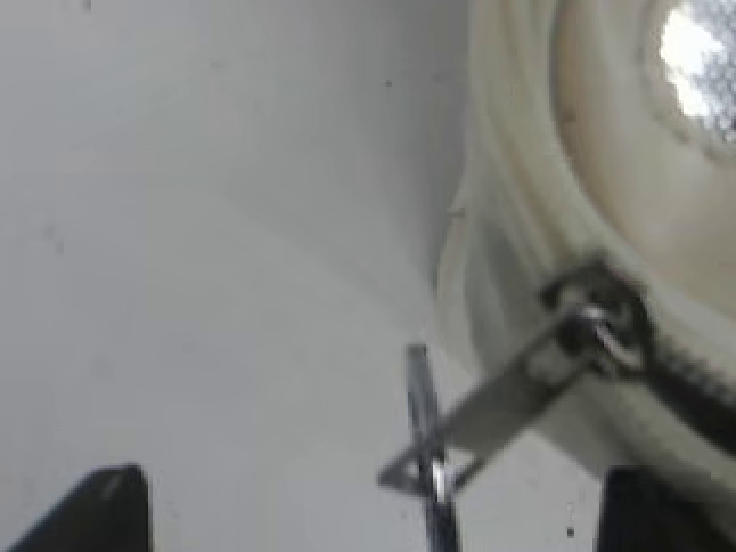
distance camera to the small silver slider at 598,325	102 millimeters
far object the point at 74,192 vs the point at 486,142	The point at 74,192
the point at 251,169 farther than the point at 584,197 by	144 millimeters
